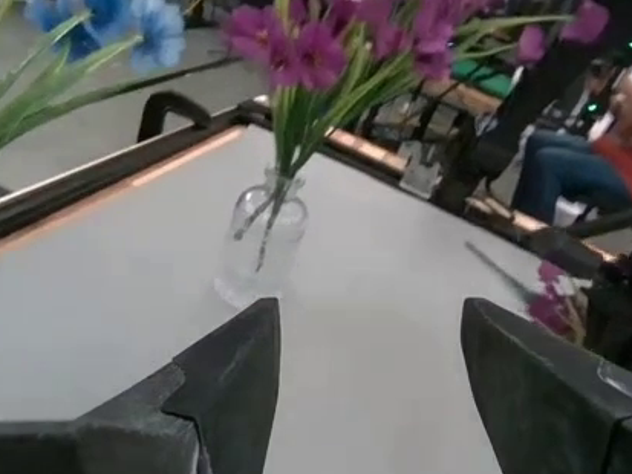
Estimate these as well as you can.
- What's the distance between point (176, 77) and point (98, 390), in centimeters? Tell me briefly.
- Around 355.3 cm.
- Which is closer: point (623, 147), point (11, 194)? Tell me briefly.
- Point (11, 194), it seems.
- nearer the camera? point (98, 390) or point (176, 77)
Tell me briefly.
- Point (98, 390) is closer to the camera.
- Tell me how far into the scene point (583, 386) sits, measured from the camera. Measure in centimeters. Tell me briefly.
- I'd estimate 6.6 cm.
